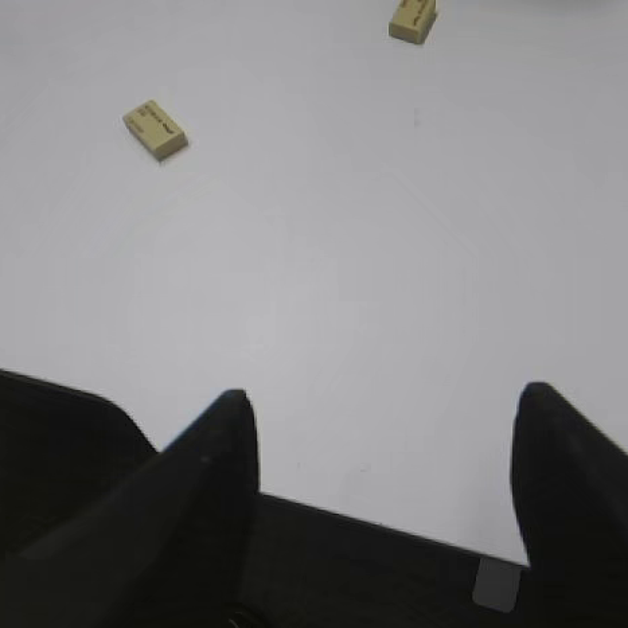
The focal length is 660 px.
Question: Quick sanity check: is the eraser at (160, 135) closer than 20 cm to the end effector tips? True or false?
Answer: false

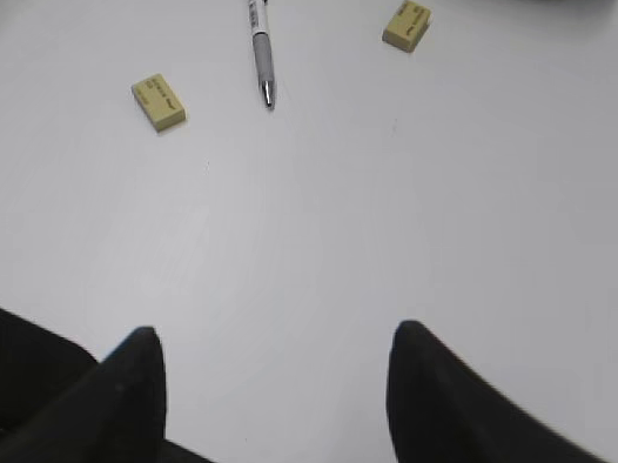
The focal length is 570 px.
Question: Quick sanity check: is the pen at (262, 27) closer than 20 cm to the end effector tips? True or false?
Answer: false

